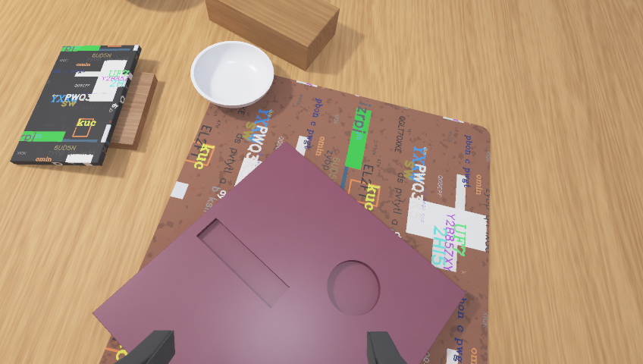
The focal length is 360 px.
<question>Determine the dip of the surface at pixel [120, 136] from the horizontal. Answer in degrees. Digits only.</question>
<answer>0</answer>
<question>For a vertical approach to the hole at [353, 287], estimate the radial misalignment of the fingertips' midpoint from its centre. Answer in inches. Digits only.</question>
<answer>3</answer>
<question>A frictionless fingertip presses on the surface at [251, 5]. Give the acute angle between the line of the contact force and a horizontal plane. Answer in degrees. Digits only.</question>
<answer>90</answer>
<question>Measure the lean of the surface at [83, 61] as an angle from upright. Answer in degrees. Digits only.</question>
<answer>80</answer>
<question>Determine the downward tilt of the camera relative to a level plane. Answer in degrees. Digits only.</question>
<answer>65</answer>
